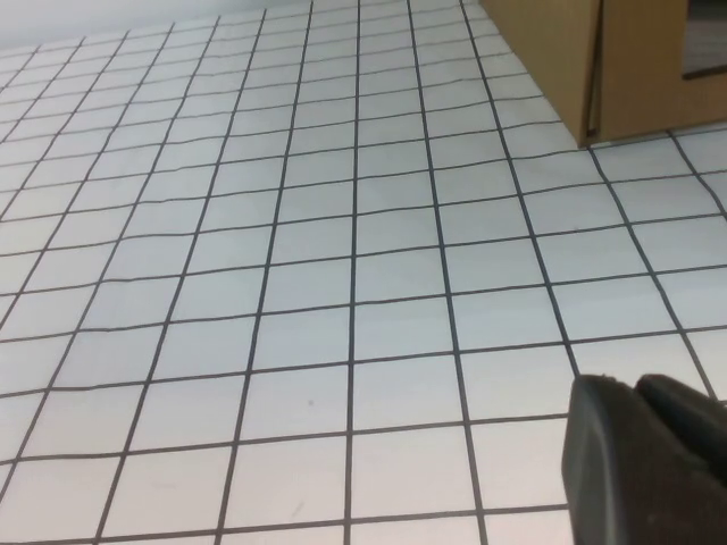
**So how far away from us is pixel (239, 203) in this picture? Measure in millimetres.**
390 mm

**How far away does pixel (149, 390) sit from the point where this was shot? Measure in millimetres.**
287 mm

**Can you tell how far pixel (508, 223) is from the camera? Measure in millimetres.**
332 mm

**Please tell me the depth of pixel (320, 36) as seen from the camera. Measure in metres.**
0.57 m

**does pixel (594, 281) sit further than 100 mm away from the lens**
yes

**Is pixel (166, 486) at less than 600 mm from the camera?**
yes

